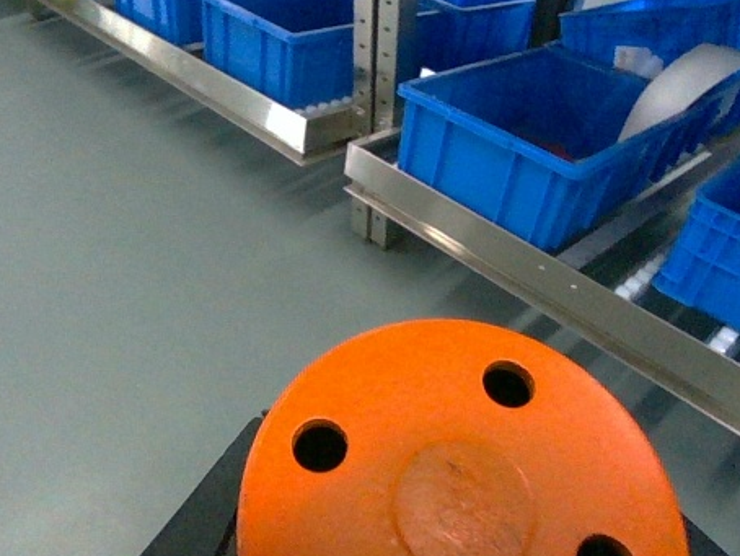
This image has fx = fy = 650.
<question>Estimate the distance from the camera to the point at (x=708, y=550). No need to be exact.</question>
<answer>3 inches</answer>
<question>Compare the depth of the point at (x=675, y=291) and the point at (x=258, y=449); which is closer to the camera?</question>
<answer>the point at (x=258, y=449)</answer>
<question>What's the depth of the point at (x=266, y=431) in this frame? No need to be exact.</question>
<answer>3 inches</answer>
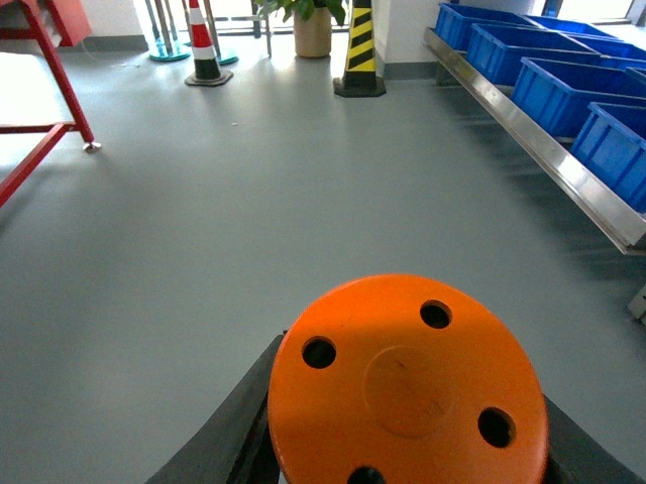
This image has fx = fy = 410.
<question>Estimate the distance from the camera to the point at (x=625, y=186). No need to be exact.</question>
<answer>46 inches</answer>
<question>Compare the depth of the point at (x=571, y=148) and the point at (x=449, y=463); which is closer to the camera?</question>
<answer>the point at (x=449, y=463)</answer>
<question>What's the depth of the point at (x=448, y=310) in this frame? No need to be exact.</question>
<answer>3 inches</answer>
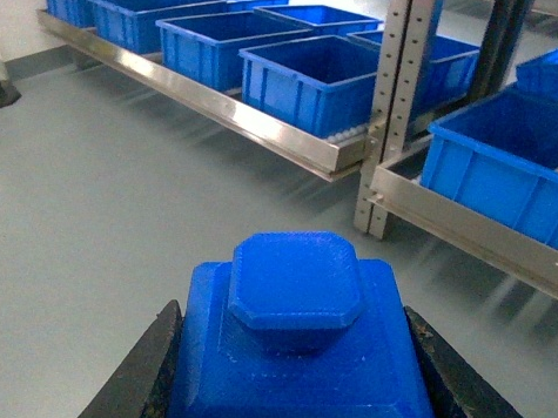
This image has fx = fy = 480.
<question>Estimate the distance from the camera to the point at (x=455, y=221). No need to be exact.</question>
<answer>44 inches</answer>
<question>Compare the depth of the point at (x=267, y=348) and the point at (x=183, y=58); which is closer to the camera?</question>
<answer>the point at (x=267, y=348)</answer>
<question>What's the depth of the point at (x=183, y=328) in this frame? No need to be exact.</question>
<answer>3 inches</answer>
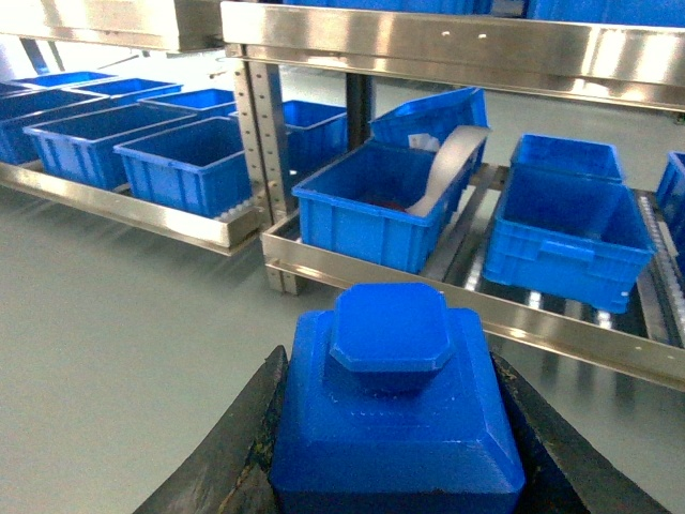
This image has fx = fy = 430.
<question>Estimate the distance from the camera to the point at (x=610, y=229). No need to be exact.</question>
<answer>49 inches</answer>
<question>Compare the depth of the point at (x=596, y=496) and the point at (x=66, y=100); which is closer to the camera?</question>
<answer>the point at (x=596, y=496)</answer>
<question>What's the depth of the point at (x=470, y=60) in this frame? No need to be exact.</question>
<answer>28 inches</answer>
